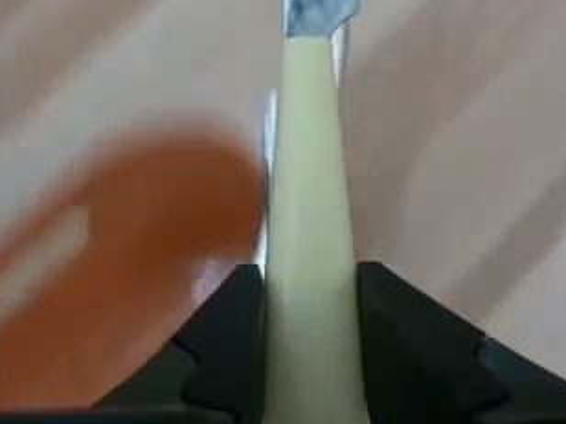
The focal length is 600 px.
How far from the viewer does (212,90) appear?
25.6cm

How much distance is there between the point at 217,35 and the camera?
262 mm

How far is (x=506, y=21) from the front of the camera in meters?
0.255

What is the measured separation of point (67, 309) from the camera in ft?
0.769

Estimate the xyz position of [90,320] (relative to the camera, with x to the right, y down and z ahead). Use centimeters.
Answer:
(-7.6, 4.3, 23.3)

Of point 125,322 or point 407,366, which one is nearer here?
point 407,366

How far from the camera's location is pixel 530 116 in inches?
9.56

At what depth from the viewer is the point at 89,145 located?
0.253 meters

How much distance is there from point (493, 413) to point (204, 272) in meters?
0.182

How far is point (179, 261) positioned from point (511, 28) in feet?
0.558

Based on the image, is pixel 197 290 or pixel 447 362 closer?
pixel 447 362

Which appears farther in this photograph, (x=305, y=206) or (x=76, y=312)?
(x=76, y=312)

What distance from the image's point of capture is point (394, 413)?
0.282ft

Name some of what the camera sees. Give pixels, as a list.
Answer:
- knife [304, 167]

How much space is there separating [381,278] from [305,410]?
0.086ft

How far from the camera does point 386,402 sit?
8.8 centimetres

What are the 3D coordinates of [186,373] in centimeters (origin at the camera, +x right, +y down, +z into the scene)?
(-1.1, 1.8, 6.6)
